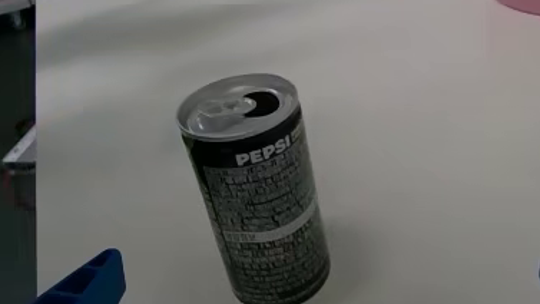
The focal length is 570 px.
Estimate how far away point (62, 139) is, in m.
0.44
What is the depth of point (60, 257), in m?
0.32
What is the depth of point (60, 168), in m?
0.40
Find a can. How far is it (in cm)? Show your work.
Location: (259, 194)
Edge pixels: (206, 208), (312, 178)
Apparent size = sqrt((312 - 206)^2 + (208 - 178)^2) = 110 px
Physical size ≈ 4.7 cm
Distance = focal length * physical size / apparent size = 570 * 4.7 / 110 = 24.4 cm
